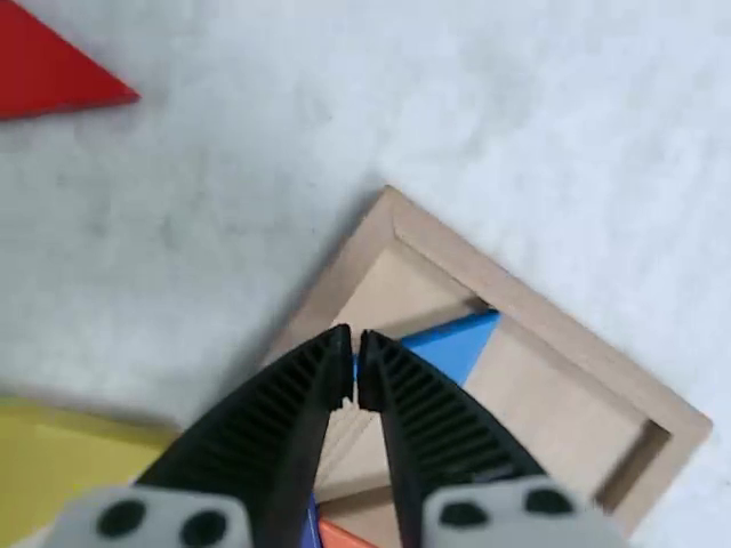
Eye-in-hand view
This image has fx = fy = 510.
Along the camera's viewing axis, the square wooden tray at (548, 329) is 14.4 centimeters out.
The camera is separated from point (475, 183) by 14.3 centimeters.
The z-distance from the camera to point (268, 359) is 14.0 centimeters.
